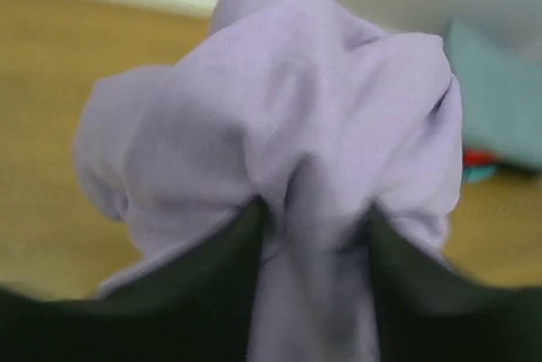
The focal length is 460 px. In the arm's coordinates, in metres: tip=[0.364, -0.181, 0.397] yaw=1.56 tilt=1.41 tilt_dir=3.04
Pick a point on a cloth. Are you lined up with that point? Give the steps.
Cloth: at (293, 120)
Where the gripper would land if it went straight down: (311, 207)
Offset right in the image ≈ -0.017 m
Offset up in the image ≈ 0.016 m
Image right, in the arm's axes = (cos(yaw), sin(yaw)) = (cos(1.56), sin(1.56)) = (0.011, 1.000)
Image up, in the arm's axes = (-sin(yaw), cos(yaw)) = (-1.000, 0.011)
Move = offset right * image right + offset up * image up = -0.017 * (0.011, 1.000) + 0.016 * (-1.000, 0.011) = (-0.016, -0.017) m
New position = tip + move = (0.364, -0.181) + (-0.016, -0.017) = (0.348, -0.198) m
Length of the move = sqrt((-0.016)^2 + (-0.017)^2) = 0.023 m
Lined up (within 0.02 m)? 0.023 >= 0.02, so no
